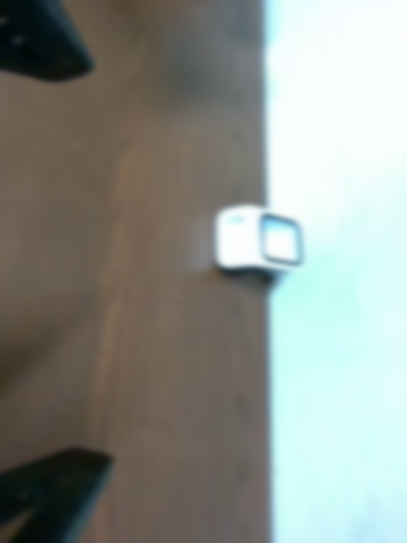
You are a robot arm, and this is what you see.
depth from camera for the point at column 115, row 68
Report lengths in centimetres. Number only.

42.2

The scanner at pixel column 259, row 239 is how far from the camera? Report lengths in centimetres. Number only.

50.1

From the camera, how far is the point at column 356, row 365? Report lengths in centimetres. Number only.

52.9

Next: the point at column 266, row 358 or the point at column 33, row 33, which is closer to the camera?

point at column 33, row 33

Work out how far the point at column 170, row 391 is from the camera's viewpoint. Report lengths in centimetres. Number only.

42.3

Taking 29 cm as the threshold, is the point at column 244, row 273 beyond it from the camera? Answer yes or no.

yes

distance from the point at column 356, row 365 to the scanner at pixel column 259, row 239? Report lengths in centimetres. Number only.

23.1

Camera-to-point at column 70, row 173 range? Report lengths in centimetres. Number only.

35.4

